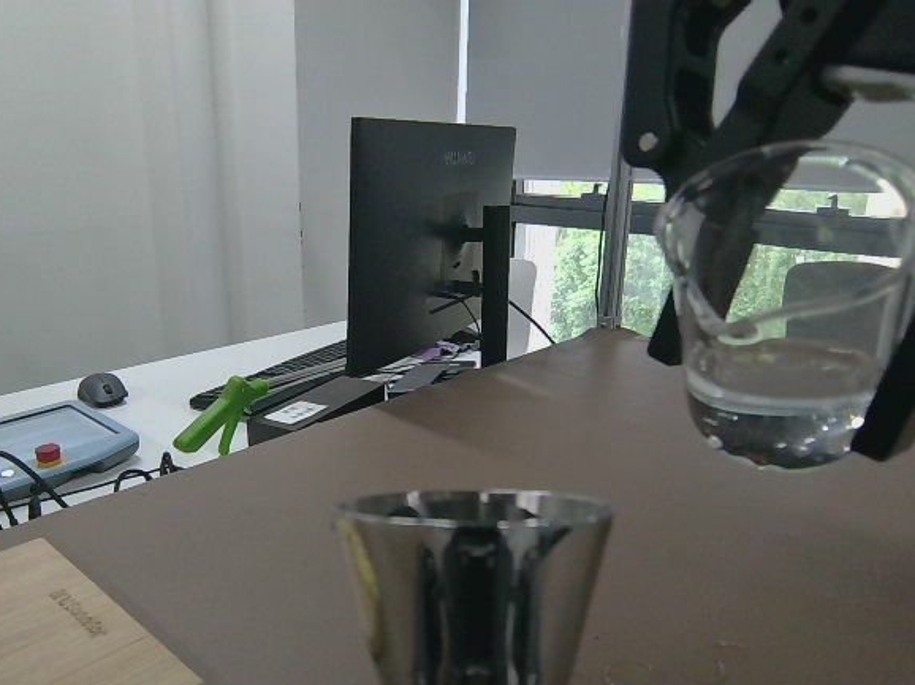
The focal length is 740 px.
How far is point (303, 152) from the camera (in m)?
2.305
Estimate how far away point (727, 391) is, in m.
0.152
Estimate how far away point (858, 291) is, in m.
0.135
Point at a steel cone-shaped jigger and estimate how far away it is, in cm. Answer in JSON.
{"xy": [474, 581], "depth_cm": 10.4}
